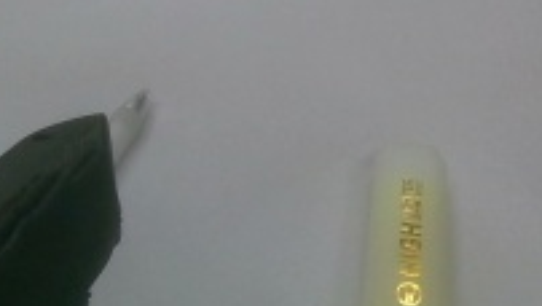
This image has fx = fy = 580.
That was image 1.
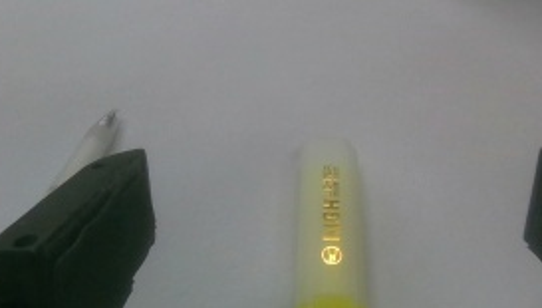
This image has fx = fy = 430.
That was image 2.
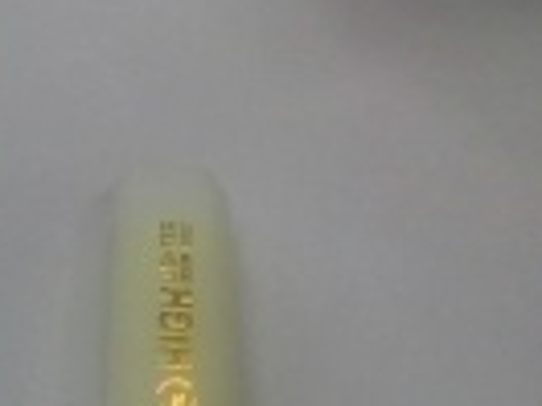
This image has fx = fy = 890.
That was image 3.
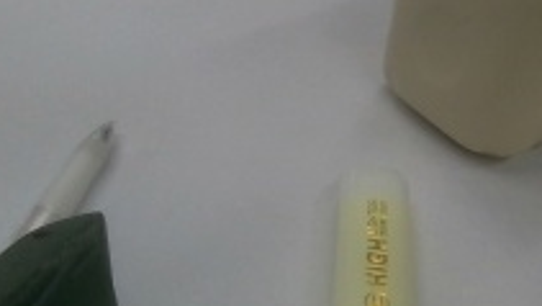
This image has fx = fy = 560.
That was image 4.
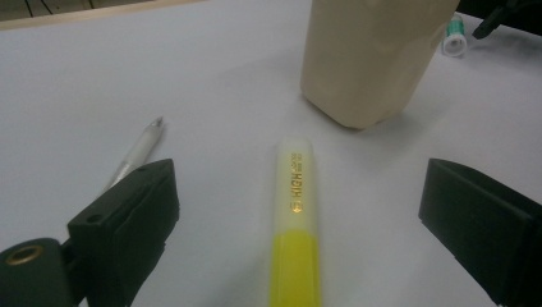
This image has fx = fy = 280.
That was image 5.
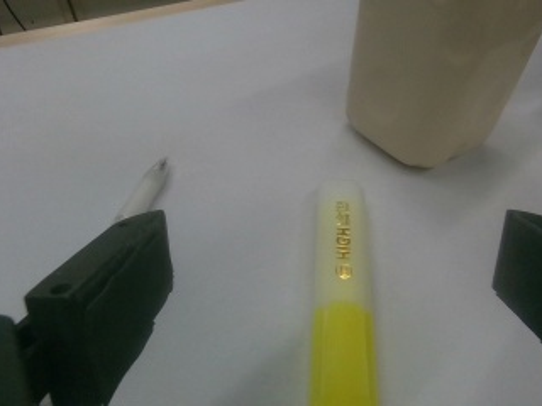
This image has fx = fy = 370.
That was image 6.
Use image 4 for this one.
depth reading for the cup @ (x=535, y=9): 18.4 cm
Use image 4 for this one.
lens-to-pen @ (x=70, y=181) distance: 20.4 cm
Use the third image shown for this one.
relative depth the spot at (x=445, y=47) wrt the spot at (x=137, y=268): 10.6 cm
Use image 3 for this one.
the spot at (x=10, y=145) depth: 21.9 cm
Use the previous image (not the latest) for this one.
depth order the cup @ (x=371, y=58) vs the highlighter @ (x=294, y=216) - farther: The cup
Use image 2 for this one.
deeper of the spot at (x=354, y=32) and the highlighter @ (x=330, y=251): The spot at (x=354, y=32)
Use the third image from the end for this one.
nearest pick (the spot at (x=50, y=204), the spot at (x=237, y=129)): The spot at (x=50, y=204)
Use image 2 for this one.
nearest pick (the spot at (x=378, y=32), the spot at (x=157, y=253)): The spot at (x=157, y=253)
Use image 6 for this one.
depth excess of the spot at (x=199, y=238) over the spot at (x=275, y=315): 3.1 cm
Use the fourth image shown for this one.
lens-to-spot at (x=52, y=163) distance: 22.0 cm
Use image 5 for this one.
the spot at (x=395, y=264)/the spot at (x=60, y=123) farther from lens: The spot at (x=60, y=123)
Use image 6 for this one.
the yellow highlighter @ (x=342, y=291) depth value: 15.3 cm
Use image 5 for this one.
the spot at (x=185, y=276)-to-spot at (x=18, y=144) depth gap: 5.3 cm
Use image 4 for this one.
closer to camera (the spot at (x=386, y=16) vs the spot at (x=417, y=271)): The spot at (x=417, y=271)
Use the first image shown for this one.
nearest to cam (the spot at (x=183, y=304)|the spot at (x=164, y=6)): The spot at (x=183, y=304)
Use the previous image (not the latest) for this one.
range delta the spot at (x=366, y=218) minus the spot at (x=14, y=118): -3.8 cm
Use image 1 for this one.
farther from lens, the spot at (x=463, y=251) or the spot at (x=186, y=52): The spot at (x=186, y=52)
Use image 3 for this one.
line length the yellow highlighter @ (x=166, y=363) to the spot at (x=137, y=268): 2.4 cm
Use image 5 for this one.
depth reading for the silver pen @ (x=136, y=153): 19.0 cm
